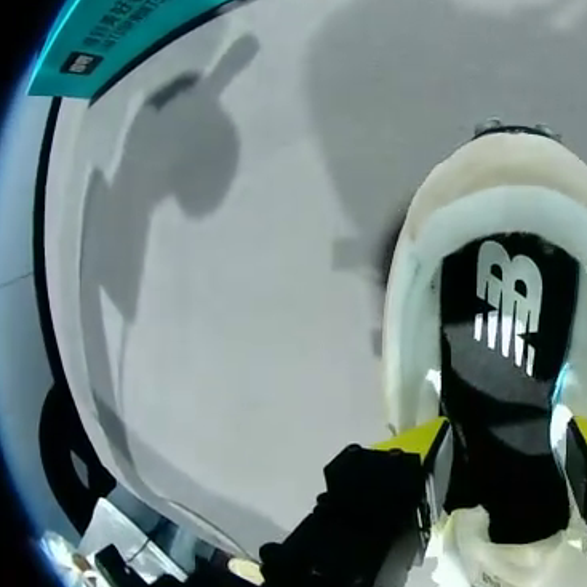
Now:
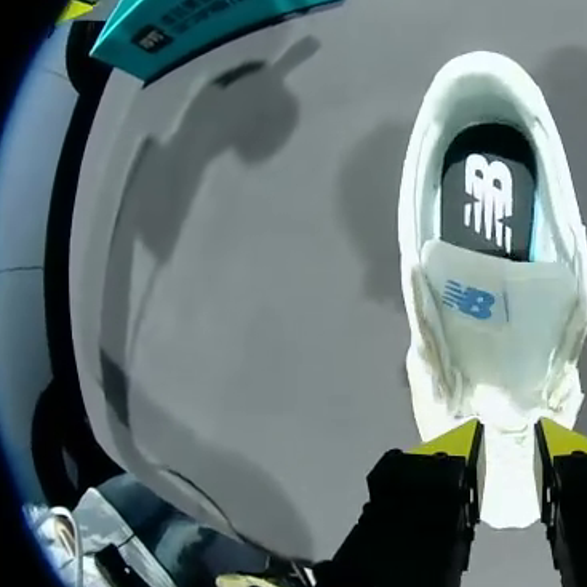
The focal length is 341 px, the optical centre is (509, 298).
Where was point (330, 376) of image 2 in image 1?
[328, 452]
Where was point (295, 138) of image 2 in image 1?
[241, 179]
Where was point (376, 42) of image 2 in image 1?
[333, 34]
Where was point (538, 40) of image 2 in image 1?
[560, 26]
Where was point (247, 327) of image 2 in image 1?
[231, 398]
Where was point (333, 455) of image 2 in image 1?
hidden
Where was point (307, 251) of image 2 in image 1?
[279, 327]
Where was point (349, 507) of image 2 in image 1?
hidden
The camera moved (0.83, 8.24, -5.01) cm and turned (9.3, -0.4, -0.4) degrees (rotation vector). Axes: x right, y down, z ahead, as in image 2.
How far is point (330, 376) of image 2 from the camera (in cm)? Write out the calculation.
In image 1: (328, 452)
Lens distortion: too large to triangulate
Estimated depth ≈ 23.6 cm
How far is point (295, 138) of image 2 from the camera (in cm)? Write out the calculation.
In image 1: (241, 179)
Lens distortion: too large to triangulate
Estimated depth ≈ 21.9 cm
